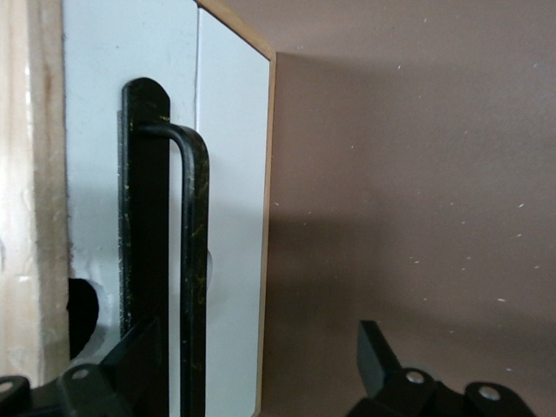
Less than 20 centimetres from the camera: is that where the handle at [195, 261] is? Yes.
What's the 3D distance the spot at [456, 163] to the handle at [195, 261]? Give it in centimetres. 20.5 centimetres.
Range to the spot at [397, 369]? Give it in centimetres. 11.5 centimetres.
